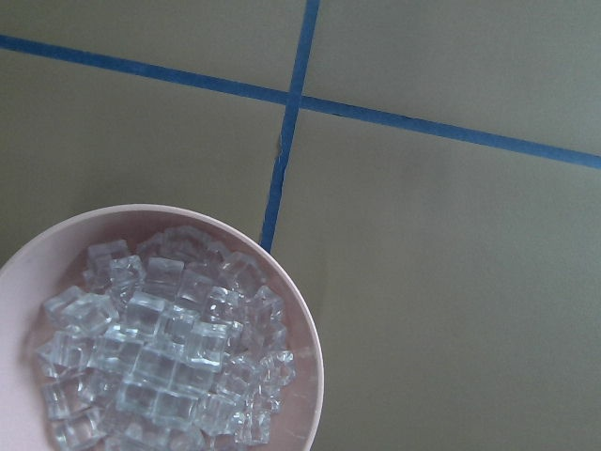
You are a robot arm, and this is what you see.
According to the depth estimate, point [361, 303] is 34.6 cm from the camera.
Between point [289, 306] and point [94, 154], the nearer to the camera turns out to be point [289, 306].
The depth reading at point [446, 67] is 34.4 cm.
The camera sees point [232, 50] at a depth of 33.7 cm.
